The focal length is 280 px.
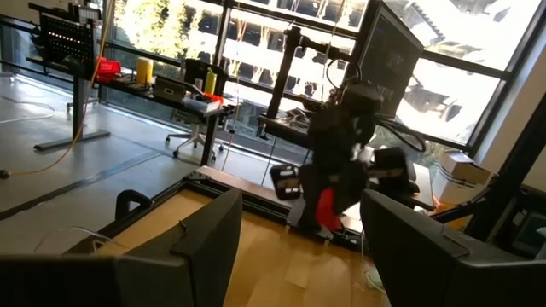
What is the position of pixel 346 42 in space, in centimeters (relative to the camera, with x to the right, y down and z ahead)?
(80.5, -129.1, 310.6)

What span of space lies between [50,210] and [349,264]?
6.600 feet

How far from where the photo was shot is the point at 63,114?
3303 millimetres

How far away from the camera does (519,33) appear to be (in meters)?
2.683

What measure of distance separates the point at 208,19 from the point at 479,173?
3.380 m

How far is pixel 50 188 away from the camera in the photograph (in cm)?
199.2

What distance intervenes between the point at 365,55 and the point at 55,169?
2529mm

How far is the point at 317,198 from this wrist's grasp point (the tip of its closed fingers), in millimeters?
271

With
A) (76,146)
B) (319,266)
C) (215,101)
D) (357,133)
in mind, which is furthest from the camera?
(76,146)

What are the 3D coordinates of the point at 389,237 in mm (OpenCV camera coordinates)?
(34, 24, 82)

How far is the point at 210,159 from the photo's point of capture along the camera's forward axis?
2.735m

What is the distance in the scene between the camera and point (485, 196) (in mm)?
605

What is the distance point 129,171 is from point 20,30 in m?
2.508

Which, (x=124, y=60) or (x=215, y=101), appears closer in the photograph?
(x=215, y=101)

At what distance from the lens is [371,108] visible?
415 mm

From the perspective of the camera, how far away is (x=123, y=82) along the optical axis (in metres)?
2.126

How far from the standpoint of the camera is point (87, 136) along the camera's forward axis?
2.907 m

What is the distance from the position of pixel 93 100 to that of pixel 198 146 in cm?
173.6

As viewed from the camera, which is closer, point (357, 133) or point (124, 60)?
point (357, 133)

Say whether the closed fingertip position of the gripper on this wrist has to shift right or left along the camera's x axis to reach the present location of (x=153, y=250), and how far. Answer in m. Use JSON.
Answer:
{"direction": "left", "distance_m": 0.037}

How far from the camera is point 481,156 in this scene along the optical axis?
284.2cm

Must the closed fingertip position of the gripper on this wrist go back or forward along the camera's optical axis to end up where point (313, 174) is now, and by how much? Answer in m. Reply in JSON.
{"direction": "forward", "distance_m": 0.278}

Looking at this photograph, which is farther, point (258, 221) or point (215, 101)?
point (215, 101)

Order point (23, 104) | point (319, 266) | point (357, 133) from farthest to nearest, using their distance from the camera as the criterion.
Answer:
point (23, 104) > point (319, 266) > point (357, 133)

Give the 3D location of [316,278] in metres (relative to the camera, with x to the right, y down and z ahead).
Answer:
(0.086, 0.260, 0.585)

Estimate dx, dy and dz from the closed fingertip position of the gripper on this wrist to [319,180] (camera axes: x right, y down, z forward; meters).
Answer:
(0.050, 0.014, 0.271)

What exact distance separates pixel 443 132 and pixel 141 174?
320.7 cm
